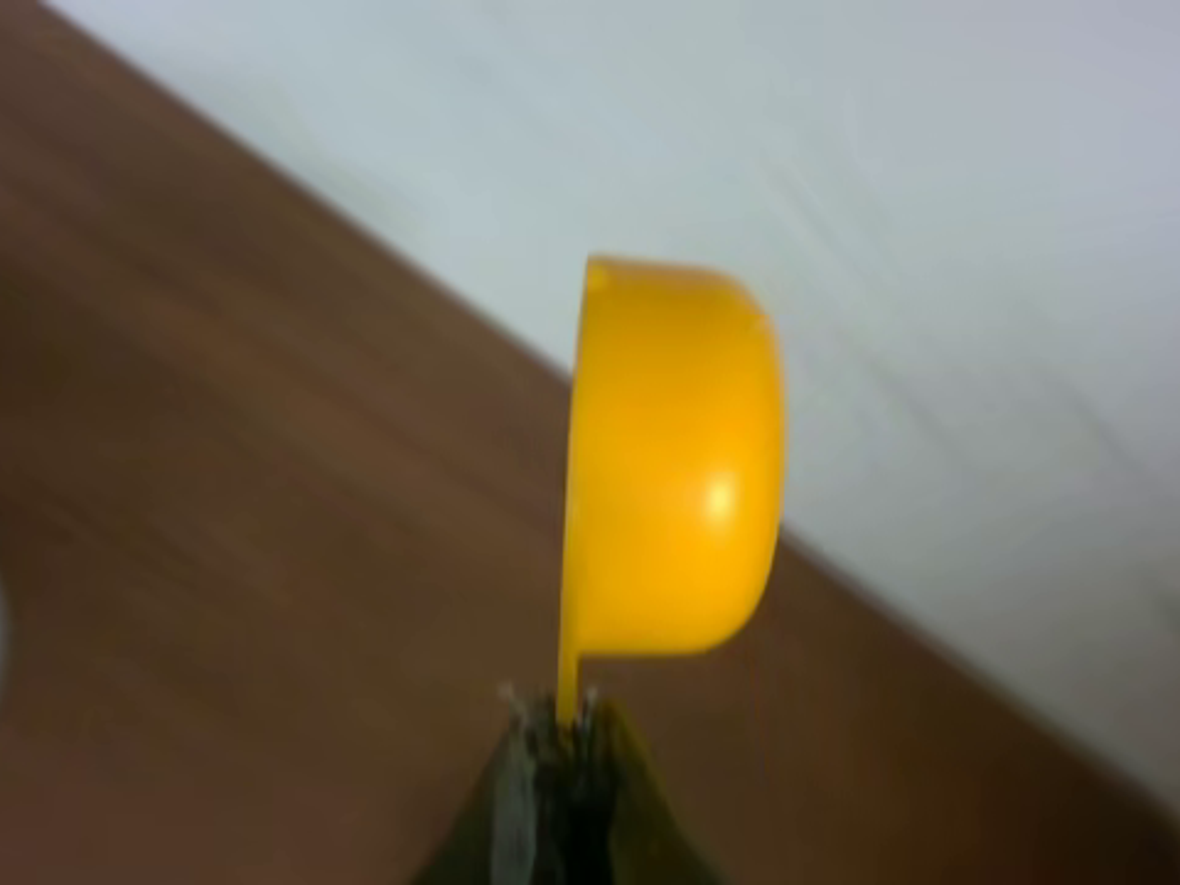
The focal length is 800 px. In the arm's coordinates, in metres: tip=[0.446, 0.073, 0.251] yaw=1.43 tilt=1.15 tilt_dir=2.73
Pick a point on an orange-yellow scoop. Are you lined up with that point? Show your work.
Orange-yellow scoop: pixel (677, 397)
Where the gripper would land if lowered straight down: below the image
Offset right in the image ≈ 0.000 m
Offset up in the image ≈ 0.035 m
Image right, in the arm's axes = (cos(yaw), sin(yaw)) = (cos(1.43), sin(1.43)) = (0.140, 0.990)
Image up, in the arm's axes = (-sin(yaw), cos(yaw)) = (-0.990, 0.140)
Move = offset right × image right + offset up × image up = 0.000 × (0.140, 0.990) + 0.035 × (-0.990, 0.140) = (-0.035, 0.005) m
Target = tip + move = (0.446, 0.073) + (-0.035, 0.005) = (0.411, 0.078) m
Distance to move = √((-0.035)² + 0.005²) = 0.035 m
Lined up (within 0.02 m)? 0.035 ≥ 0.02, so no
